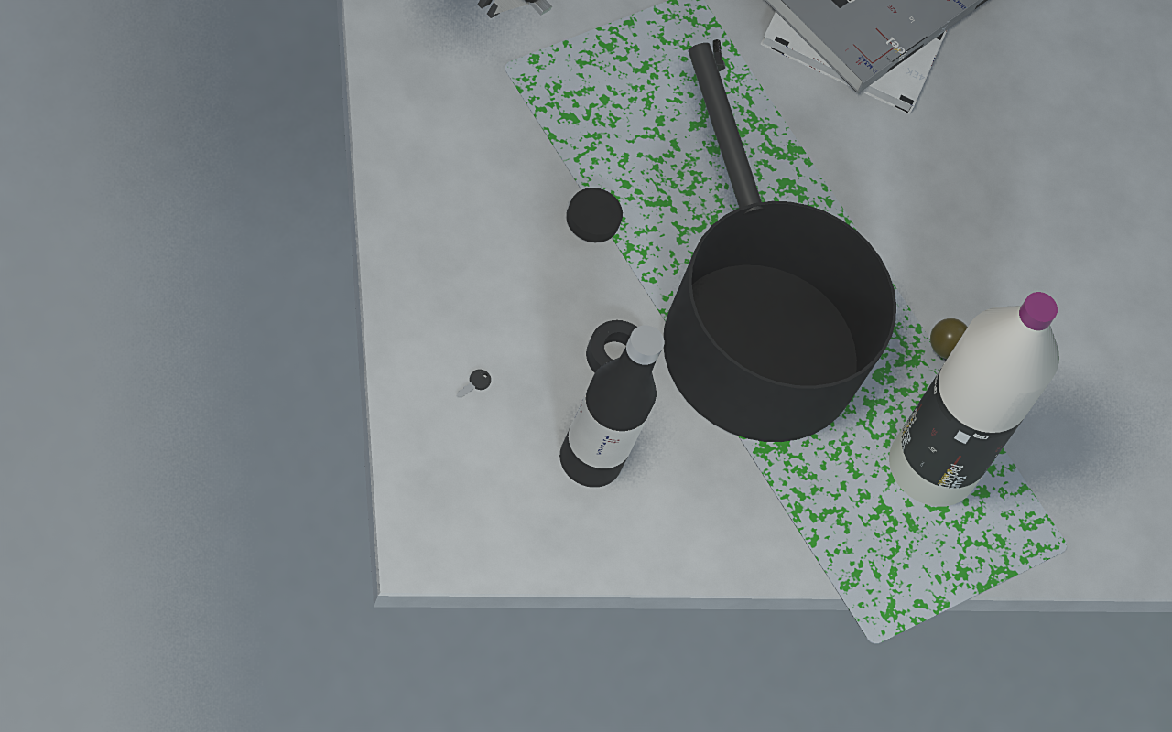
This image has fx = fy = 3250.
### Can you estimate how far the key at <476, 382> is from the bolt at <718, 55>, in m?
0.46 m

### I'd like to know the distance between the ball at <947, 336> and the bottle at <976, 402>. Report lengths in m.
0.23 m

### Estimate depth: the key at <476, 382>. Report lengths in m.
3.03 m

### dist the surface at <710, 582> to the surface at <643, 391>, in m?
0.22 m

